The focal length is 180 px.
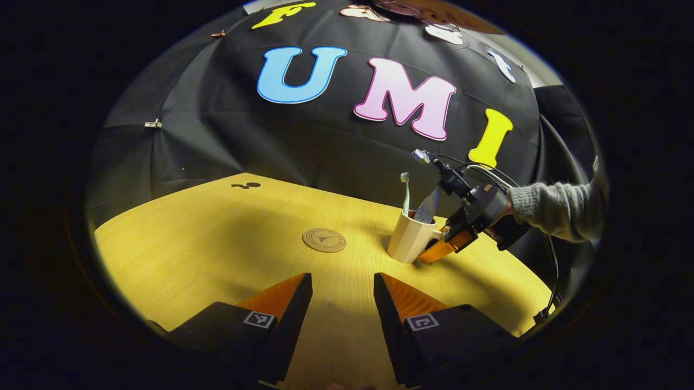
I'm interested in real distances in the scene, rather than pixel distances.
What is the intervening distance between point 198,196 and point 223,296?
1.209ft

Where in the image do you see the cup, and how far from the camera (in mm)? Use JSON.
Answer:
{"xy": [407, 245], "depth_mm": 307}

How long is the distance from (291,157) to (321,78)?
367mm

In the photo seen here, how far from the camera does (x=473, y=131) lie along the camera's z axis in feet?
1.687

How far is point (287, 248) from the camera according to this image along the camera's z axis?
0.954 ft

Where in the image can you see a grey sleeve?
(553, 208)

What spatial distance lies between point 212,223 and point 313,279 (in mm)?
244

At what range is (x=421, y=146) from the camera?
22.46 inches

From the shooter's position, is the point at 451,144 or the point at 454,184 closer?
the point at 454,184

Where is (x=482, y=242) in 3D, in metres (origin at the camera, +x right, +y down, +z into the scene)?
(0.547, 0.195, 0.517)

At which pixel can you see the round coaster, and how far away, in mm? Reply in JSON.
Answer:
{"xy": [325, 240], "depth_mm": 351}

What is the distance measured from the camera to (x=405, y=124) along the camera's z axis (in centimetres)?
53.8

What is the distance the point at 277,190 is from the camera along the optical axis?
579mm

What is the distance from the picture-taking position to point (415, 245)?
302mm

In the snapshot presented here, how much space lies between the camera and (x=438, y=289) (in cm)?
24.4

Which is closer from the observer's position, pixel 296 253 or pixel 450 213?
pixel 296 253

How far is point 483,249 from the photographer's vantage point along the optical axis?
1.498ft

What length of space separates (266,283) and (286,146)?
0.573 metres

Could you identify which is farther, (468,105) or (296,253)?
(468,105)

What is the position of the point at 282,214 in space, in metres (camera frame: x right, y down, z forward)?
(-0.162, 0.042, 0.420)
